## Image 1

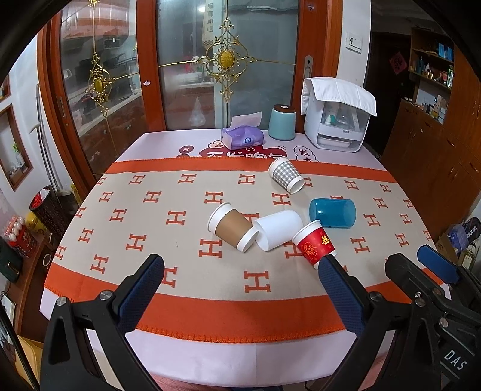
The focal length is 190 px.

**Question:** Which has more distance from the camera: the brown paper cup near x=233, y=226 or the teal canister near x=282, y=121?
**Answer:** Looks like the teal canister.

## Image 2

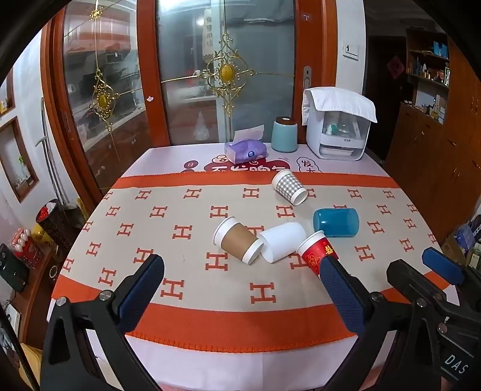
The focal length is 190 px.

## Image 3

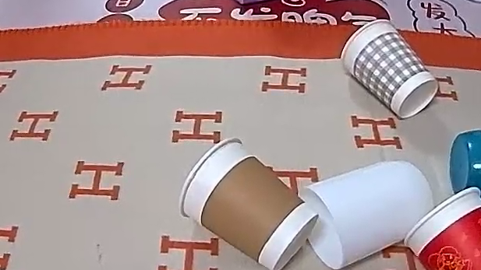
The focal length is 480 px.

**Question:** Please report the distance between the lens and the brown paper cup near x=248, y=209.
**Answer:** Approximately 32.3 centimetres.

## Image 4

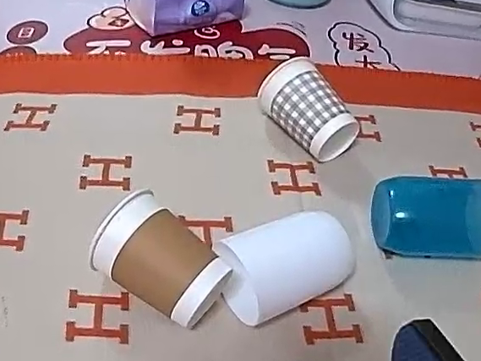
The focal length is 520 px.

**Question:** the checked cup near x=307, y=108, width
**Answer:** 6.2 centimetres, roughly.

